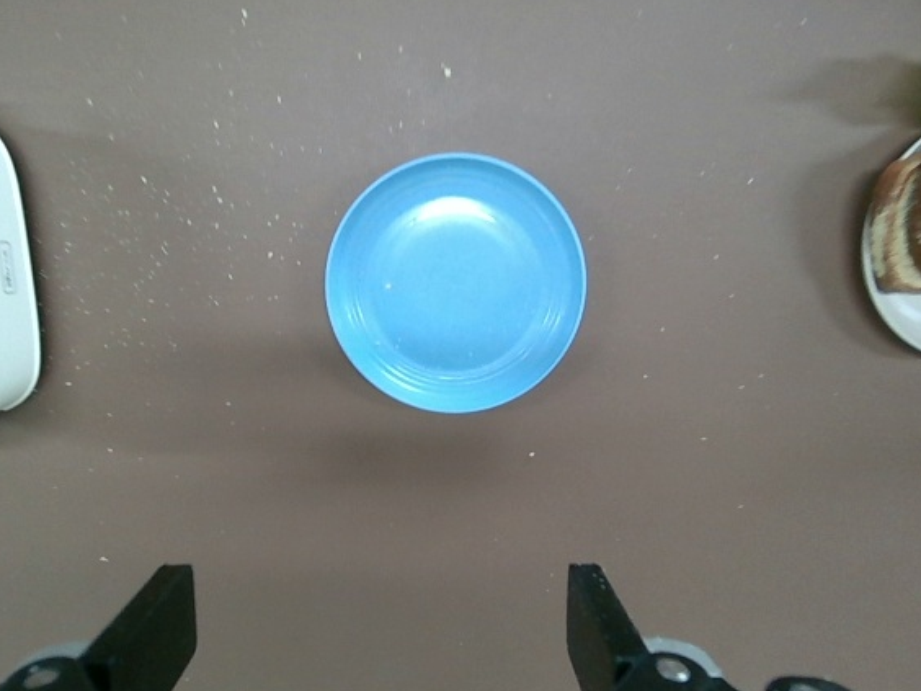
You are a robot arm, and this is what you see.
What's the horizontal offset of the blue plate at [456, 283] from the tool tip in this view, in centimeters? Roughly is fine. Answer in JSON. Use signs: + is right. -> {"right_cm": 4}
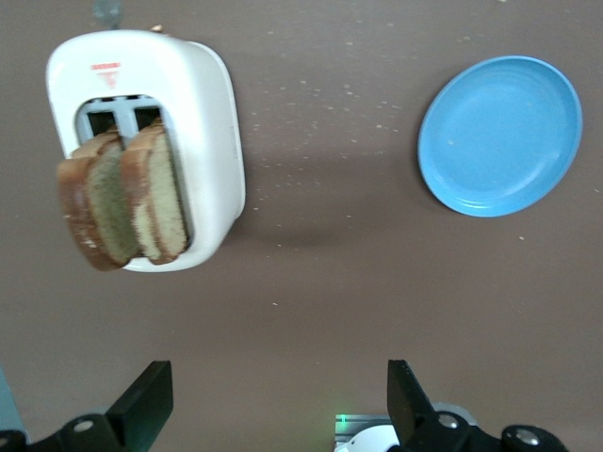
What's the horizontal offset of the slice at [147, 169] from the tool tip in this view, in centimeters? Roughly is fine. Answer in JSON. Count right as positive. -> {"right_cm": -11}
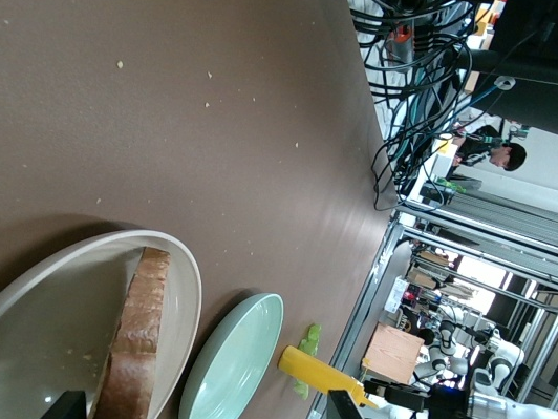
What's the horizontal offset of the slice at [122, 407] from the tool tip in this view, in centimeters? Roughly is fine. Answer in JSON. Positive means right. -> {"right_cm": -3}
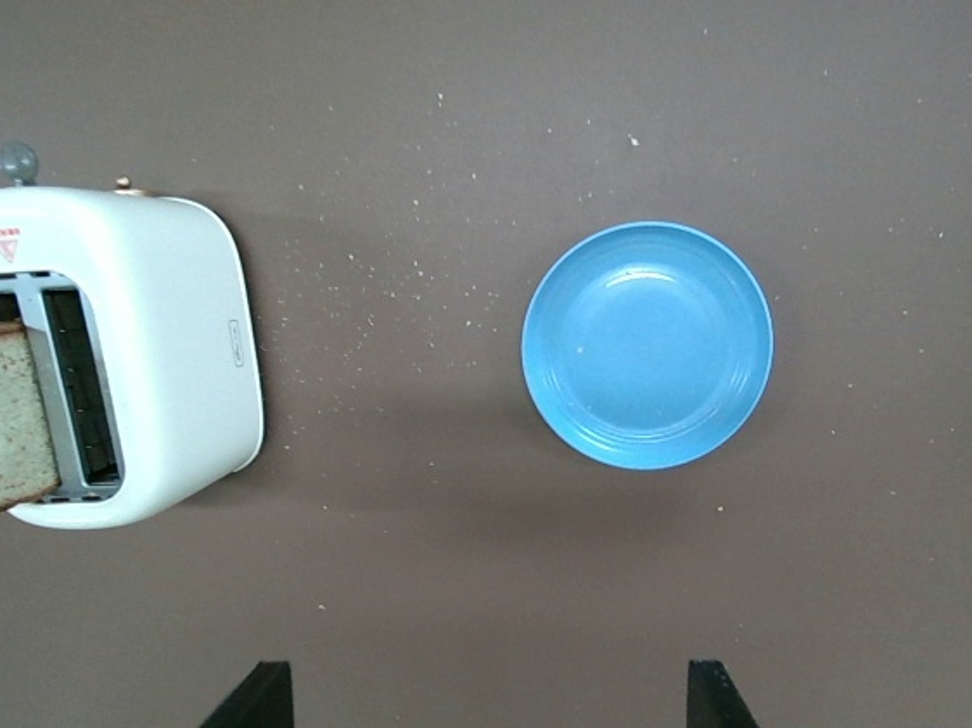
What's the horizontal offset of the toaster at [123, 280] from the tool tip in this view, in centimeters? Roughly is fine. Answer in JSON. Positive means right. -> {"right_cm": -25}
